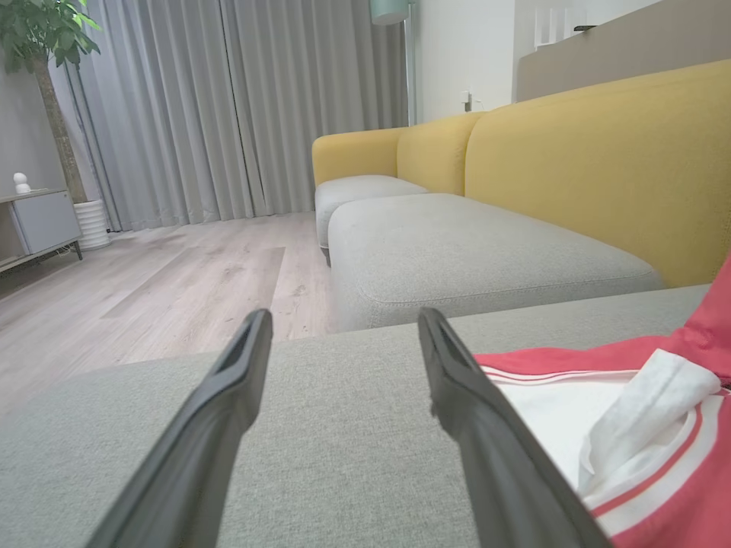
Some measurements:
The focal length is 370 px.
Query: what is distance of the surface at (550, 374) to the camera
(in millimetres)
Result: It's roughly 276 millimetres from the lens.
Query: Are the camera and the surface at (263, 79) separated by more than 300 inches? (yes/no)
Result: No
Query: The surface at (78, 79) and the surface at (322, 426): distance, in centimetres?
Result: About 405.4 centimetres.
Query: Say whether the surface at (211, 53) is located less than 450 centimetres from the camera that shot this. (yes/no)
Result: Yes
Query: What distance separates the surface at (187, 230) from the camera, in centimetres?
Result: 317.0 centimetres from the camera.
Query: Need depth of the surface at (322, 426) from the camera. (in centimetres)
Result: That's 27.0 centimetres.
